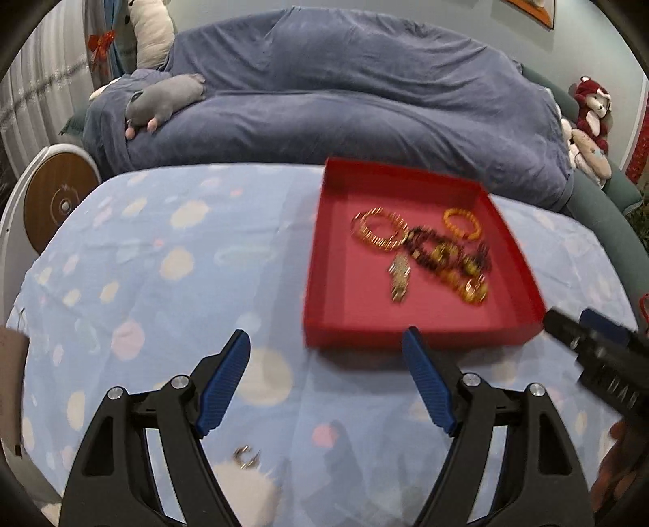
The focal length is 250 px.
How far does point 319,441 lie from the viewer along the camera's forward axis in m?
0.155

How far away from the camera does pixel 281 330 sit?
215 mm

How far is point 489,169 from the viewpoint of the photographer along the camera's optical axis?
718mm

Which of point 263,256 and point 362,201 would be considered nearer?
point 263,256

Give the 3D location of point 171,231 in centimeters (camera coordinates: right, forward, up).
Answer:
(-20.9, 29.3, 4.4)

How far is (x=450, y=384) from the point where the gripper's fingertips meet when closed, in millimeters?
74

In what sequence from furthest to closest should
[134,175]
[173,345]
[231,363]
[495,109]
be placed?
[495,109] → [134,175] → [173,345] → [231,363]

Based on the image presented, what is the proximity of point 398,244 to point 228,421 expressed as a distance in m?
0.253

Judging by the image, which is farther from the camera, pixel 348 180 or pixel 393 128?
pixel 393 128

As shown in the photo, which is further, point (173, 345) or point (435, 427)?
point (173, 345)

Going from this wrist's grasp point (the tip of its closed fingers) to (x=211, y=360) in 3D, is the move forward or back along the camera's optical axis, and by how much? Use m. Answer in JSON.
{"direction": "back", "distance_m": 0.046}

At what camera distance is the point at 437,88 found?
85.8 centimetres

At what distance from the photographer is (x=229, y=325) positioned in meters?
0.215

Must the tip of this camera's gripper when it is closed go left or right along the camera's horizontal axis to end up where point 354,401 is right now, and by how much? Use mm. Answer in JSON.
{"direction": "right", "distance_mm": 24}

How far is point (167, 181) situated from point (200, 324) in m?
0.321

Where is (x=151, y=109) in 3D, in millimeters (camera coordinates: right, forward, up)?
(-694, 675, 618)

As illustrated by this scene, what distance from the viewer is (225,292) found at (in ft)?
0.778

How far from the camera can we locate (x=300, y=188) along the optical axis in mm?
357

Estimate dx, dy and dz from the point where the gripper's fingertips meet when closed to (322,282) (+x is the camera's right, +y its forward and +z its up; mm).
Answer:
(-2, 115, 16)

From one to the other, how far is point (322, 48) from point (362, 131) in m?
0.600

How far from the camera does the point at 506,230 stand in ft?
0.843

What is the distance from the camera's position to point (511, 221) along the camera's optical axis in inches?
13.41

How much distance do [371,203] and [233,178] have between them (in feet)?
0.741

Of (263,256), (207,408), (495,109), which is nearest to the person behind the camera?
(207,408)

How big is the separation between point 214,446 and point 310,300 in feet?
0.495

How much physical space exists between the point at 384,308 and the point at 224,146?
779mm

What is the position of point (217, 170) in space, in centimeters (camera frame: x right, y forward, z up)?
(-19.2, 39.5, 16.8)
